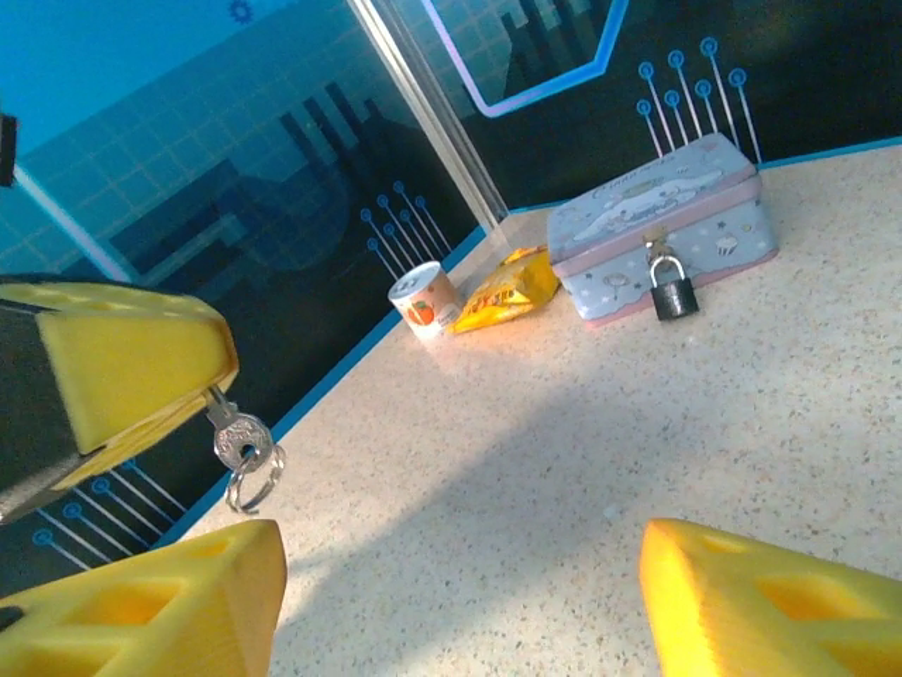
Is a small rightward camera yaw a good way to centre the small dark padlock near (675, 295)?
Yes
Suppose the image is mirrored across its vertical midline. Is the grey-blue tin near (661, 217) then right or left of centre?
Left
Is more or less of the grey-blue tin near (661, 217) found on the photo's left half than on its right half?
Less
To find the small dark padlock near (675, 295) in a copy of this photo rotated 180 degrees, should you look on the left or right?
Left
